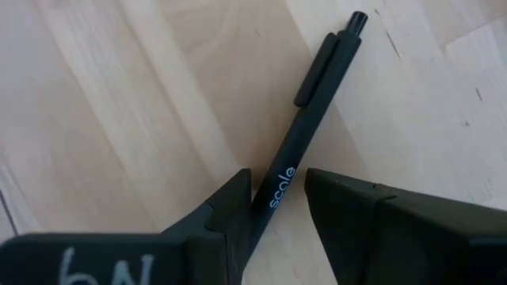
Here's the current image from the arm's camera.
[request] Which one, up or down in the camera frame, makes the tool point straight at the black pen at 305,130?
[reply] Up
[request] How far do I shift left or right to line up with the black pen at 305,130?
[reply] Right 0.9 centimetres
